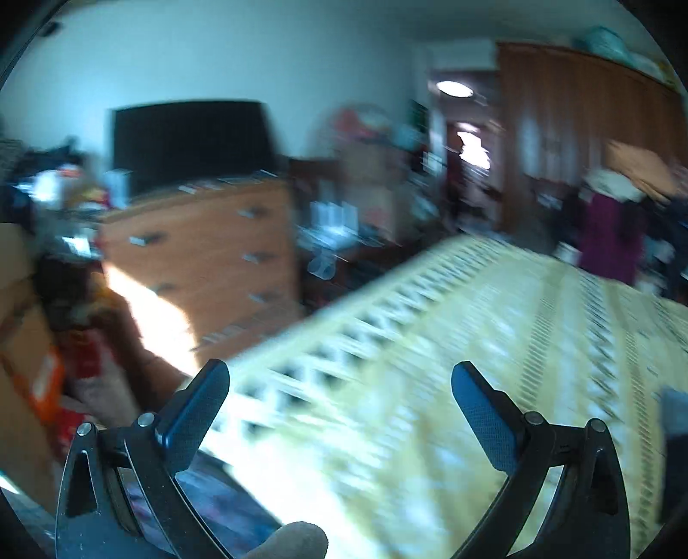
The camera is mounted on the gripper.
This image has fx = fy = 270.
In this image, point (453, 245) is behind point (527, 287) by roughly 34.0 cm.
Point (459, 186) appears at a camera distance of 224.0 cm.
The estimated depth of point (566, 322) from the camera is 53.4 cm.
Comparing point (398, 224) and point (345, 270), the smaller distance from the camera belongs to point (345, 270).
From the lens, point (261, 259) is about 105.8 cm away.
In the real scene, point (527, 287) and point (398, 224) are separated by 105.4 cm, point to point.
